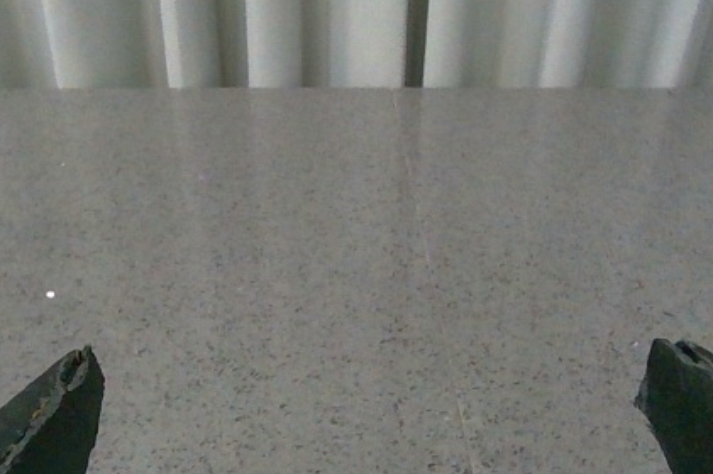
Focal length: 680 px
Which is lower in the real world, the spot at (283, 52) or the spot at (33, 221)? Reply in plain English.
It's the spot at (33, 221).
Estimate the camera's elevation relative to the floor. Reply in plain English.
The camera is at 229 millimeters.
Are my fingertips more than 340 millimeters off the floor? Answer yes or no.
no
